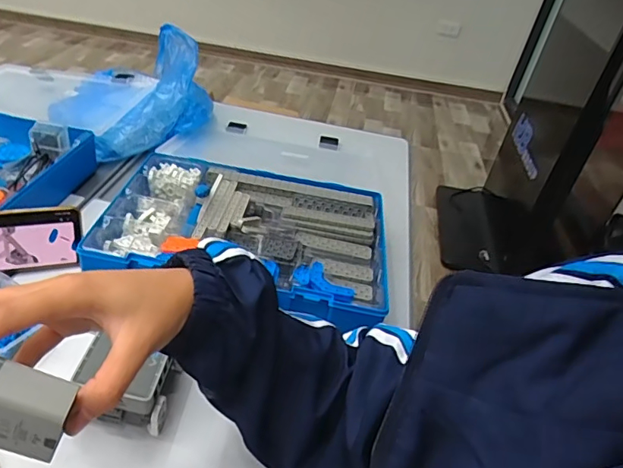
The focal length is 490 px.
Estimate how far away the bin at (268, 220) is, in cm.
65.4
